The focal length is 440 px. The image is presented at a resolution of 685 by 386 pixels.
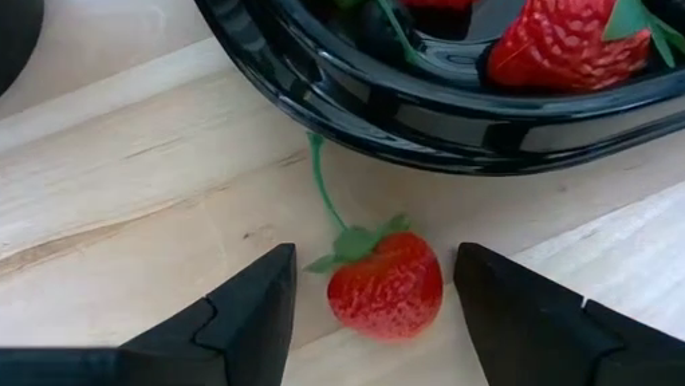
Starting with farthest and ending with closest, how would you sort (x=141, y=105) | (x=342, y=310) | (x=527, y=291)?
(x=141, y=105), (x=342, y=310), (x=527, y=291)

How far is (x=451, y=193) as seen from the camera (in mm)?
120

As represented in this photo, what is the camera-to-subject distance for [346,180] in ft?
0.40

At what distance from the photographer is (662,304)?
11.2cm

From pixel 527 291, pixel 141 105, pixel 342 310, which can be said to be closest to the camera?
pixel 527 291

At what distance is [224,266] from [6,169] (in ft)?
0.23

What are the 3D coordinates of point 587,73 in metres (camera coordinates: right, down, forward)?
(0.057, -0.028, 0.102)

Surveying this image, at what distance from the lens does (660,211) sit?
4.67 inches

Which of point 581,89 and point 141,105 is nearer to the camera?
point 581,89

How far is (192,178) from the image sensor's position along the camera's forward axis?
0.395ft

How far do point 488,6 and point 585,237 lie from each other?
69 mm

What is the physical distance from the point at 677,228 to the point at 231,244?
119 mm

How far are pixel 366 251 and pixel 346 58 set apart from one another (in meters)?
0.06

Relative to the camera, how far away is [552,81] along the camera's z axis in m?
0.10

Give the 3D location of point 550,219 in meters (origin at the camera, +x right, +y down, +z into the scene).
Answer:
(0.056, 0.007, 0.118)

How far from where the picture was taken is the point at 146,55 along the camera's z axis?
13.1 centimetres

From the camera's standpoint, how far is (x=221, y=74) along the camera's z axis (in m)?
0.13

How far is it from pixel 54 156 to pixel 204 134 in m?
0.04

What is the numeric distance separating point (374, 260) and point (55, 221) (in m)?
0.09

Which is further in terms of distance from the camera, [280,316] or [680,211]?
[680,211]

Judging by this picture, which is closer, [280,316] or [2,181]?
[280,316]

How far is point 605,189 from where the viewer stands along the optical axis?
120 millimetres

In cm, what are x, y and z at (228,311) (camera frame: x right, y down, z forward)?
(-1.8, 1.9, 6.8)
